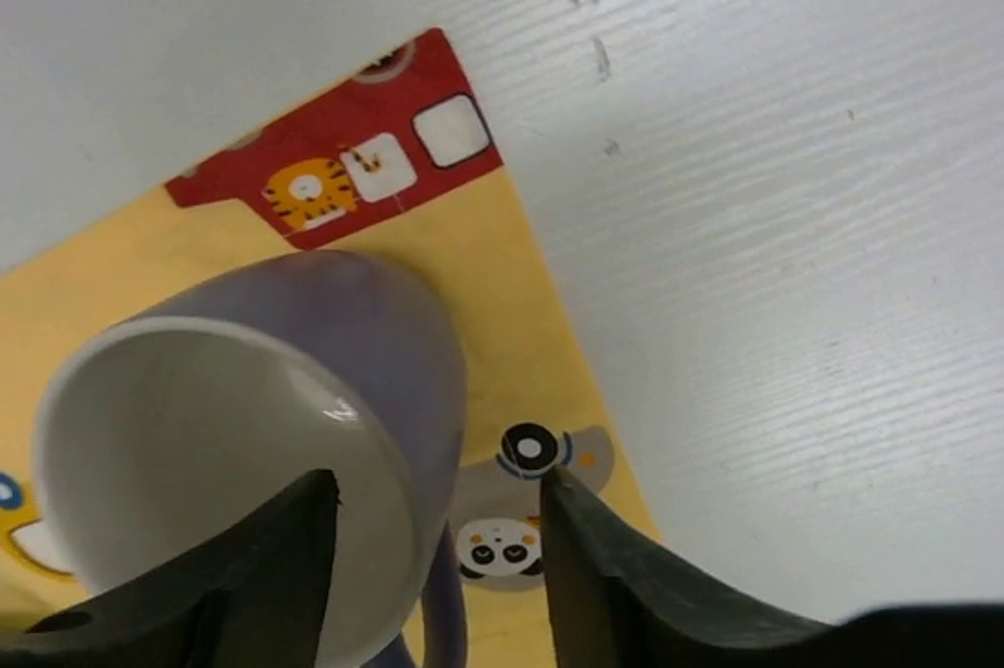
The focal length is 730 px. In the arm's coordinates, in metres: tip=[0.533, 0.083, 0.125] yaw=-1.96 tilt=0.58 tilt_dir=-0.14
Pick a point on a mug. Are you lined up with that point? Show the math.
Mug: pixel (318, 358)
Where the gripper would land: (437, 480)
Offset right in the picture ≈ -0.018 m
Offset up in the picture ≈ 0.030 m
Picture right, in the arm's axes = (cos(yaw), sin(yaw)) = (cos(-1.96), sin(-1.96)) = (-0.379, -0.925)
Picture up, in the arm's axes = (-sin(yaw), cos(yaw)) = (0.925, -0.379)
Move = offset right × picture right + offset up × picture up = -0.018 × (-0.379, -0.925) + 0.030 × (0.925, -0.379) = (0.035, 0.005) m
New position = tip + move = (0.533, 0.083) + (0.035, 0.005) = (0.568, 0.088) m
Distance to move = √(0.035² + 0.005²) = 0.035 m
Lined up (within 0.02 m)? 0.035 ≥ 0.02, so no
